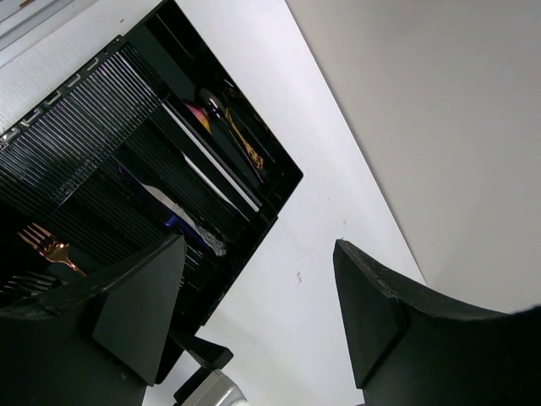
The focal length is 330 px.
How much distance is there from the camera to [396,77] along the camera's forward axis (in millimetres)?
561

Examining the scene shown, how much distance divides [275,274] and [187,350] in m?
0.311

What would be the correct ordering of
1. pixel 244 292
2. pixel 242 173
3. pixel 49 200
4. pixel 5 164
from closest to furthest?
pixel 5 164
pixel 49 200
pixel 242 173
pixel 244 292

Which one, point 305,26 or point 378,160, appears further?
point 378,160

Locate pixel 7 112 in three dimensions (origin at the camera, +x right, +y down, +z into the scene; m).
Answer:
(-0.277, -0.098, 0.346)

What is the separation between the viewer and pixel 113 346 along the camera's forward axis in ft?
0.276

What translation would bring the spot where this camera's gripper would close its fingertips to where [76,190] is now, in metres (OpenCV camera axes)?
(-0.223, -0.035, 0.240)

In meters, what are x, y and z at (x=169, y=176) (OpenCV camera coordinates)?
(-0.141, -0.042, 0.464)

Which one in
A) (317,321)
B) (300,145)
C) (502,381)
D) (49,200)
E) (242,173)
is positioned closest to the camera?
(502,381)

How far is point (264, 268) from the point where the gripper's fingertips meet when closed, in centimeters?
46.6

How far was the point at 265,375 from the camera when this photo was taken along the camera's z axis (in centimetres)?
63.8

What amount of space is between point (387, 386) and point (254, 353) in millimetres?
579

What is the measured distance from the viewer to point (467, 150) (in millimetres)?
585

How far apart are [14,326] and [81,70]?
1.243ft

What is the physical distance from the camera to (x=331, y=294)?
0.744m

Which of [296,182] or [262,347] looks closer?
[296,182]

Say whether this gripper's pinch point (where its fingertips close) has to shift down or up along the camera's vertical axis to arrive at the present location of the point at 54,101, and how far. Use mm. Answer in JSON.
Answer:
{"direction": "up", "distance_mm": 131}

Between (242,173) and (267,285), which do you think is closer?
(242,173)

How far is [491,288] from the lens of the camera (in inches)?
34.22

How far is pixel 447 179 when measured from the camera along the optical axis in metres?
0.668

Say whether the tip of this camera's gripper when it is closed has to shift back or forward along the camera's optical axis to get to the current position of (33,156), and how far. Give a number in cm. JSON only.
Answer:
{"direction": "forward", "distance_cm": 20.8}

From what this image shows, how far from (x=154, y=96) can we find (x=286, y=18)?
29.3cm

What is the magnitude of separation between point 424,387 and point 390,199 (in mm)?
817

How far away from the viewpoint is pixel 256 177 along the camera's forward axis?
563 mm

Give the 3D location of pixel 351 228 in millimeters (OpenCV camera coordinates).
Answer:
(186, 52, 765)

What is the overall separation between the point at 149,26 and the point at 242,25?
6.50 inches

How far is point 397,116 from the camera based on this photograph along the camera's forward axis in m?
0.623
